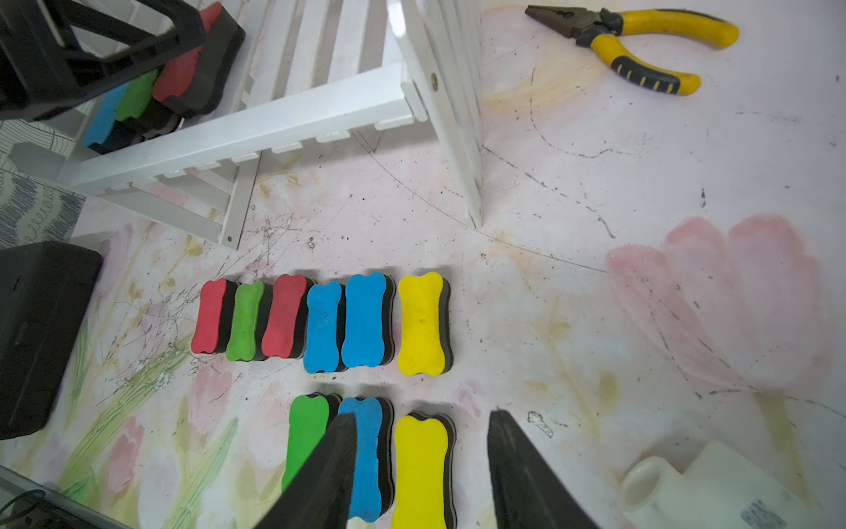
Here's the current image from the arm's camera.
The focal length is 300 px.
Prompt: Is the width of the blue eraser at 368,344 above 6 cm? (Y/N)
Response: N

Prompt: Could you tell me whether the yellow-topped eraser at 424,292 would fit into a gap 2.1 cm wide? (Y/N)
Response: N

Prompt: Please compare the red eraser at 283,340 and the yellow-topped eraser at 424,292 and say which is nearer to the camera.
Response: The yellow-topped eraser

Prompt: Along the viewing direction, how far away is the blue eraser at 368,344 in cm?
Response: 23.4 cm

